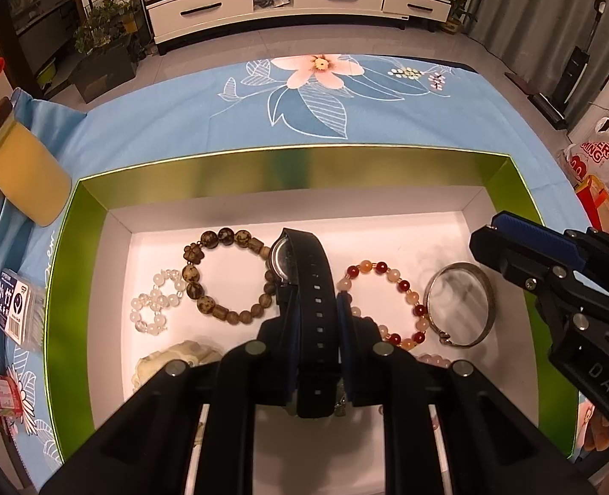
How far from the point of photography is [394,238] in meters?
0.18

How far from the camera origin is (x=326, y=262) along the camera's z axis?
0.13 metres

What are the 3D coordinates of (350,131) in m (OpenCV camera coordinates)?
(0.041, -0.106, 0.222)

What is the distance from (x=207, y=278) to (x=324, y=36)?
160.0 cm

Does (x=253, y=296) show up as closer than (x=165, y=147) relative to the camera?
Yes

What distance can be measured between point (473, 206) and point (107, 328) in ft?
0.90

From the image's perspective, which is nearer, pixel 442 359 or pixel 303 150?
pixel 303 150

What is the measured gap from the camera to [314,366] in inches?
3.80

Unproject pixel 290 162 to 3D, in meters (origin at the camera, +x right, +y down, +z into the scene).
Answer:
(-0.007, -0.042, 0.125)

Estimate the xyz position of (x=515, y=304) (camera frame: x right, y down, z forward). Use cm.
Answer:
(13.9, 4.1, 12.9)

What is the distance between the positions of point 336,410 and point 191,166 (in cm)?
15.7

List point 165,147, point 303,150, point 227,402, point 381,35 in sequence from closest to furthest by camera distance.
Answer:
1. point 227,402
2. point 303,150
3. point 165,147
4. point 381,35

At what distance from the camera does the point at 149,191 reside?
0.13 m

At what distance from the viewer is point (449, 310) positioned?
15.6 centimetres

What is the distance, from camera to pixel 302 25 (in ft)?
3.97

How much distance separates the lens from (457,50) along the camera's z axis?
4.175 ft

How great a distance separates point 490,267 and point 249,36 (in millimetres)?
1677

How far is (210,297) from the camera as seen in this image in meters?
0.15

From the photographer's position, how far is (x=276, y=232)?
176 millimetres

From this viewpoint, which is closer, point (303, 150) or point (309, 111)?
point (303, 150)

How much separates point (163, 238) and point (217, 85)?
19.5 cm

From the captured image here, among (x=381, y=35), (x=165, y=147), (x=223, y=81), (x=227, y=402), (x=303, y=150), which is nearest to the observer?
(x=227, y=402)

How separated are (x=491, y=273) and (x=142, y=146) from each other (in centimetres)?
32.7
